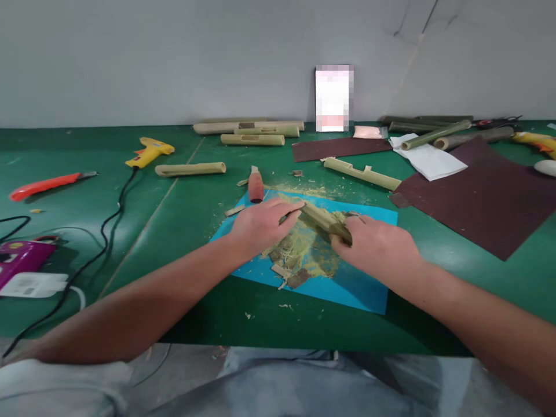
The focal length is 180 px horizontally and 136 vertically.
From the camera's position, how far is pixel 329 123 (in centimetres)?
42.7

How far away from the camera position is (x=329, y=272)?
26.8 centimetres

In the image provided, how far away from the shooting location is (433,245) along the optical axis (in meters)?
0.25

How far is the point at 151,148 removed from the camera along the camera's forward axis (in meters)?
0.51

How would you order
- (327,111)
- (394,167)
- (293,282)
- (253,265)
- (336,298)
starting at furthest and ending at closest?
(327,111)
(394,167)
(253,265)
(293,282)
(336,298)

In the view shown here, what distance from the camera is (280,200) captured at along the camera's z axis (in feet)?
0.94

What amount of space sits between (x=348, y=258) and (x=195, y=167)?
1.275 feet

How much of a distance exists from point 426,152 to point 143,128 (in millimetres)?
759

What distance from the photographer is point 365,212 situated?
1.017 ft

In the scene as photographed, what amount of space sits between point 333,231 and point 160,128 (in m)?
0.63

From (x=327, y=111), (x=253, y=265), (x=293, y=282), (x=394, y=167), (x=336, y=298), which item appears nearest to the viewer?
(x=336, y=298)

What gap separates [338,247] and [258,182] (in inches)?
9.04

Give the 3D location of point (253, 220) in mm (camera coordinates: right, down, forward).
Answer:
(-32, 21, 256)

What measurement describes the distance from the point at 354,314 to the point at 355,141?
0.46 meters

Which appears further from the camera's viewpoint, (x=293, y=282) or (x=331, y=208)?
(x=331, y=208)

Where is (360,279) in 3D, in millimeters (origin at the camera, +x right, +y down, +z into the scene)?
(119, 137, 251)

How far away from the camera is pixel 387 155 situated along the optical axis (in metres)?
0.38

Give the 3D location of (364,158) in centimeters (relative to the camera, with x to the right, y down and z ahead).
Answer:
(19.6, -15.3, 38.9)

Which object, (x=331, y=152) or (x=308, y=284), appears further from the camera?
(x=331, y=152)

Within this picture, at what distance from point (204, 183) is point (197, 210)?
93mm

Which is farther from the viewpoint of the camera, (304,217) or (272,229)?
(304,217)

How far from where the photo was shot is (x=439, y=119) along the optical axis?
1.305 ft

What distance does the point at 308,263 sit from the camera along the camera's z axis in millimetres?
282
